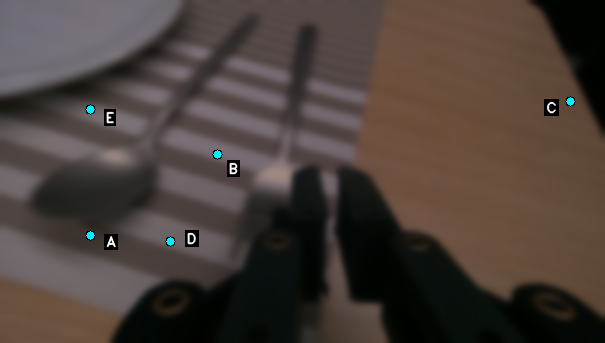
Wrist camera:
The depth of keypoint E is 152 mm.
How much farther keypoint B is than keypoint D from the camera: 27 mm.
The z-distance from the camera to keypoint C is 222 mm.
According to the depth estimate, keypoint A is 116 mm from the camera.
